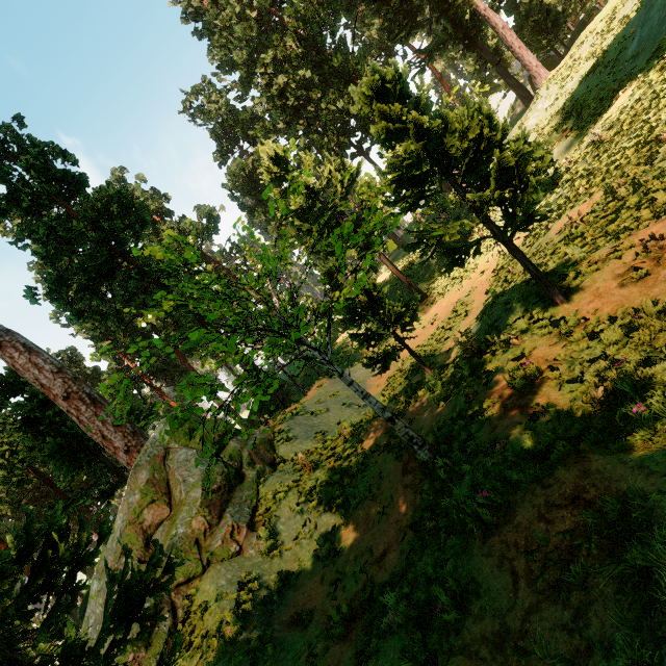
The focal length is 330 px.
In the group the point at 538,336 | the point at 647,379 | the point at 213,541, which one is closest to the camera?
the point at 647,379

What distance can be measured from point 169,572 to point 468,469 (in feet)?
16.2

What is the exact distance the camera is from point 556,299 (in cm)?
722

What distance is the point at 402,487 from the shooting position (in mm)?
7789

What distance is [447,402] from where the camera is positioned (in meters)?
8.79

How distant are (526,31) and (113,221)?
40148 millimetres

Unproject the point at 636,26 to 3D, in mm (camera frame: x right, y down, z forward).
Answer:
(16440, -16609, 18047)

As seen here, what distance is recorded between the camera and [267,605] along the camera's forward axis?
25.1 ft

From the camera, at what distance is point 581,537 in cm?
338

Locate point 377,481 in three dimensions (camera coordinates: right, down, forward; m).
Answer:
(1.14, 3.81, 8.55)

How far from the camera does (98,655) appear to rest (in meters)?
4.07

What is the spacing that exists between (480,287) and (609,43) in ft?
65.0

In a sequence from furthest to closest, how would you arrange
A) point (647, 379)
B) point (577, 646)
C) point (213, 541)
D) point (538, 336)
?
1. point (213, 541)
2. point (538, 336)
3. point (647, 379)
4. point (577, 646)

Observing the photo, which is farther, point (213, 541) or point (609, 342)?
point (213, 541)

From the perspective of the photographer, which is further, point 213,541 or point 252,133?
point 252,133

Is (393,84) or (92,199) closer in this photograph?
(393,84)

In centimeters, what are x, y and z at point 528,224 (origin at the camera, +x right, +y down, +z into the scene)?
(412, -229, 703)

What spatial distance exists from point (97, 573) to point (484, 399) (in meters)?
12.4

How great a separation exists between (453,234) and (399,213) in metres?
1.20

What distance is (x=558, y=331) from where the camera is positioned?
6.88m

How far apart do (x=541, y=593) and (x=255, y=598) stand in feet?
22.7

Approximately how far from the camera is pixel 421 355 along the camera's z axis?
1811 cm

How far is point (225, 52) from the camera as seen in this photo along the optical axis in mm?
38844
